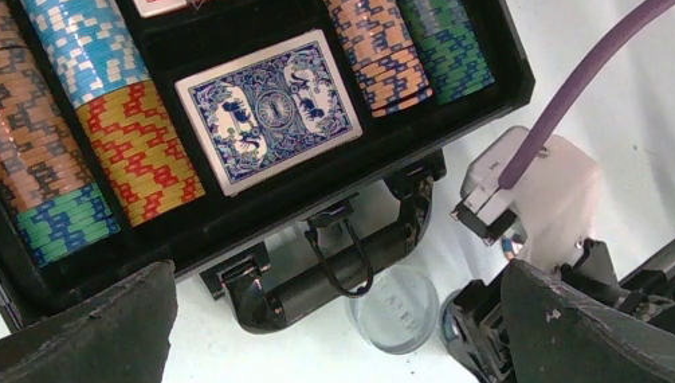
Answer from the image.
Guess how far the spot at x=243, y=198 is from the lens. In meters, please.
0.310 m
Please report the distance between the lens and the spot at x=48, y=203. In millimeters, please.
255 mm
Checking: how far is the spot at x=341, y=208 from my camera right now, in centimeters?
31.9 cm
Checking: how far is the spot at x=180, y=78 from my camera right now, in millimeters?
303 mm
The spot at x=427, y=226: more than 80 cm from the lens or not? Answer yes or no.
no
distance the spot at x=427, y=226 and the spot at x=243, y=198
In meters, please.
0.138 m
